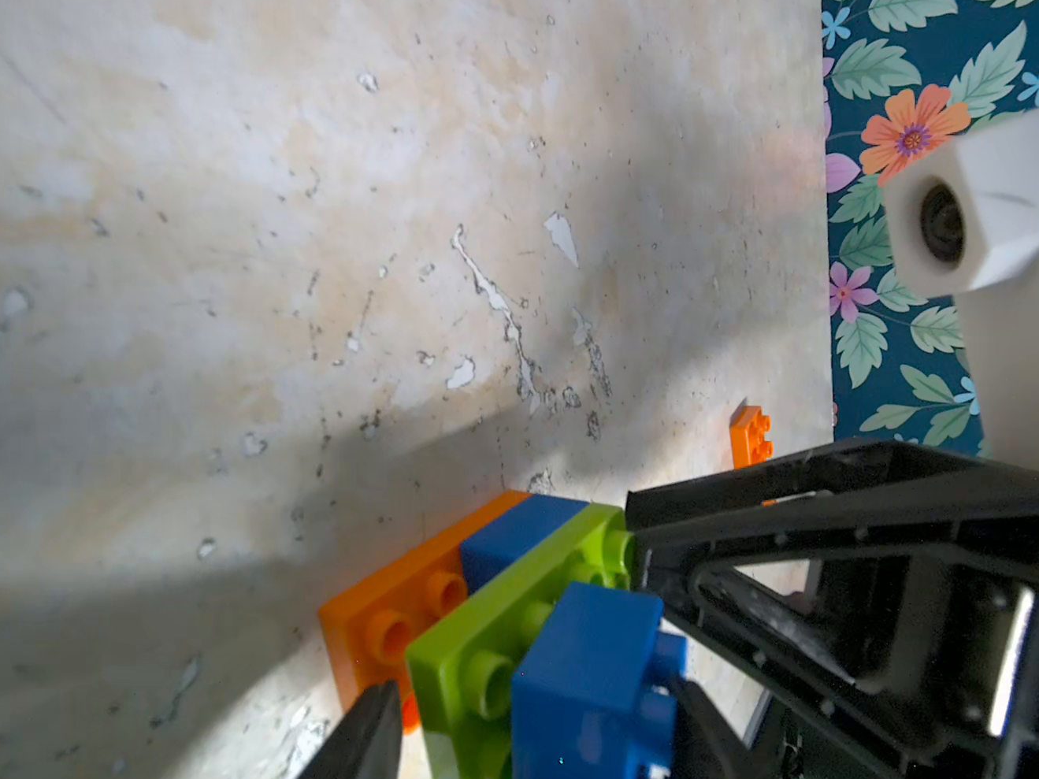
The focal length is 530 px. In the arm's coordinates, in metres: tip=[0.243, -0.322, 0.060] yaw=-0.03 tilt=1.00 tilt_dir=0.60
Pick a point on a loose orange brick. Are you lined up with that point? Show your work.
Loose orange brick: pixel (749, 433)
Where the gripper would land if it went straight down: (539, 708)
Error right in the picture ~ 0.245 m
Error up in the picture ~ 0.047 m
Picture right, in the arm's axes = (cos(yaw), sin(yaw)) = (cos(-0.03), sin(-0.03)) = (1.000, -0.030)
Picture up, in the arm's axes = (-sin(yaw), cos(yaw)) = (0.030, 1.000)
Move = error right * picture right + error up * picture up = 0.245 * (1.000, -0.030) + 0.047 * (0.030, 1.000) = (0.246, 0.040) m
Goal = tip + move = (0.243, -0.322) + (0.246, 0.040) = (0.489, -0.282) m
Distance to move = sqrt(0.246**2 + 0.040**2) = 0.249 m
Lined up (within 0.02 m)? 0.249 >= 0.02, so no
